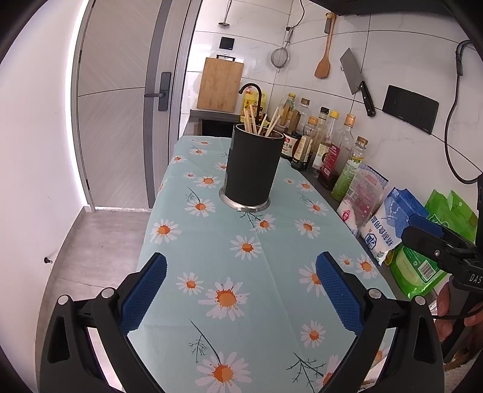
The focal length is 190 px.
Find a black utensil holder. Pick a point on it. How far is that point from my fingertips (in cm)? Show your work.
Where the fingertips would meet: at (242, 251), depth: about 13.1 cm
Black utensil holder: at (250, 166), depth: about 34.7 cm
Forward = object depth - fingertip depth = 34.7 - 13.1 = 21.6 cm
Right of the fingertips: about 1.4 cm
Down from the fingertips: about -10.2 cm
Straight-line distance = sqrt(forward^2 + right^2 + down^2) = sqrt(21.6^2 + 1.4^2 + (-10.2)^2) = 23.9 cm
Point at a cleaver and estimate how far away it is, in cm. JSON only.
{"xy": [356, 79], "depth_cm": 42.5}
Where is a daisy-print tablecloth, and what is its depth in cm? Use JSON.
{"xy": [211, 241], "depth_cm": 30.7}
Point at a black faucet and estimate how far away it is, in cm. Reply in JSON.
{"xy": [259, 102], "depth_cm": 102.5}
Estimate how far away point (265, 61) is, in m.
0.983
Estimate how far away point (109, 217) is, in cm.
137.4
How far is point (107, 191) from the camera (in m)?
1.316
